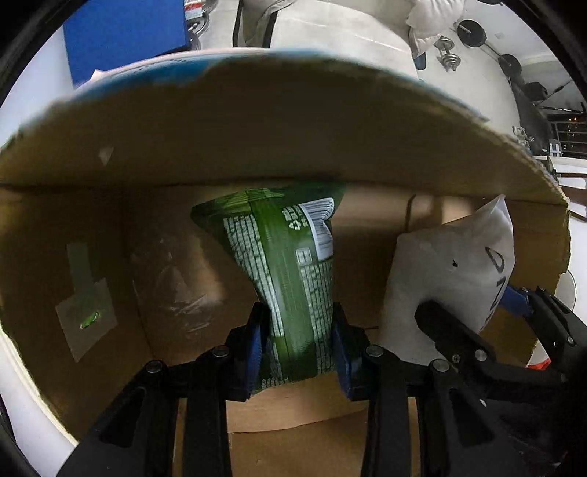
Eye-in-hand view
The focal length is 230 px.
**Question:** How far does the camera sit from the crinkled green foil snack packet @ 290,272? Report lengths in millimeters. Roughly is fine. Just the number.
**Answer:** 89

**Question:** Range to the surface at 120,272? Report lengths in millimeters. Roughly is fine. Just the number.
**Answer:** 108

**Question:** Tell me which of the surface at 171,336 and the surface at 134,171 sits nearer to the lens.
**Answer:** surface at 134,171

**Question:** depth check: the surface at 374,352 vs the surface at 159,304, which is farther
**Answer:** surface at 159,304

